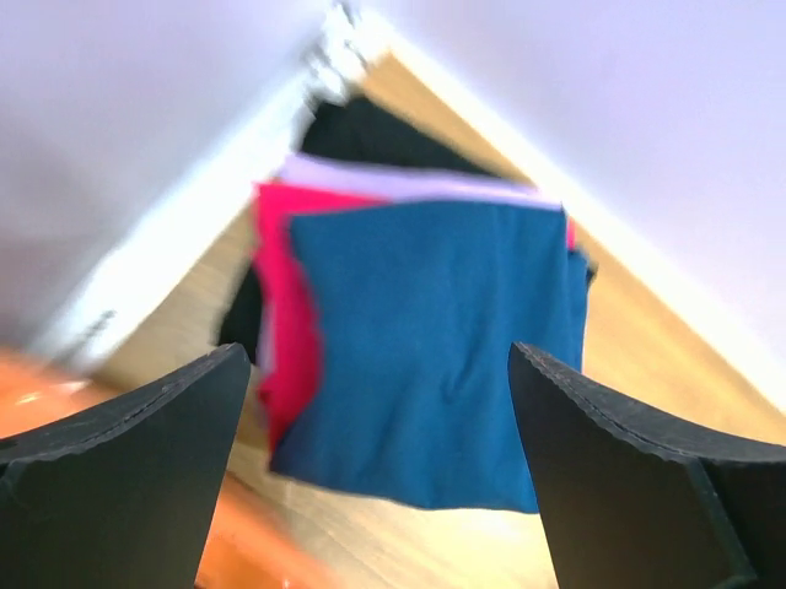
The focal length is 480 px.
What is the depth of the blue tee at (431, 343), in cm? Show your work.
True span: about 21.2 cm
Edge pixels: (418, 506), (443, 201)
Apparent span = sqrt((443 - 418)^2 + (506 - 201)^2) = 306 px
Depth = focal length * true span / apparent span = 480 * 21.2 / 306 = 33.3 cm
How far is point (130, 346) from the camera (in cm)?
35.5
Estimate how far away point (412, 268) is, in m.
0.330
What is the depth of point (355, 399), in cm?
29.6
